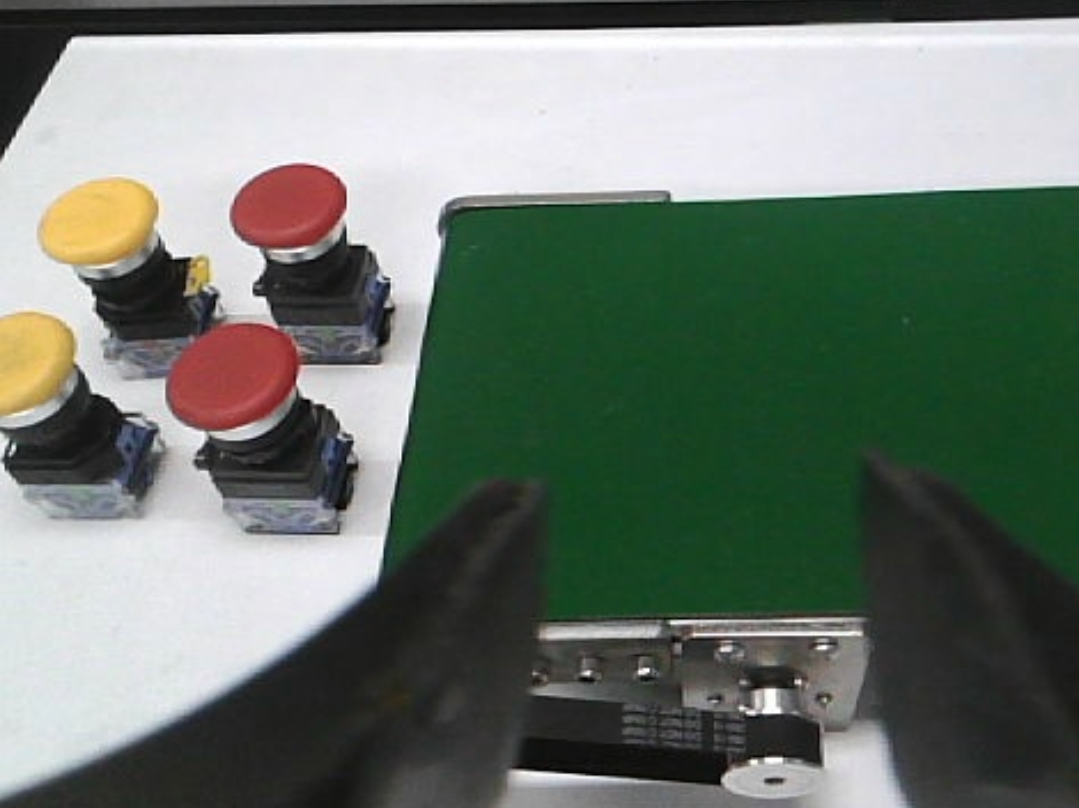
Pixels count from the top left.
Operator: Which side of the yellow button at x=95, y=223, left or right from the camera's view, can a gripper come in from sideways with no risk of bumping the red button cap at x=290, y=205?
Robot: left
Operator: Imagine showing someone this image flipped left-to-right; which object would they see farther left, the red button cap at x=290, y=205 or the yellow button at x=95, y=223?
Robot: the red button cap
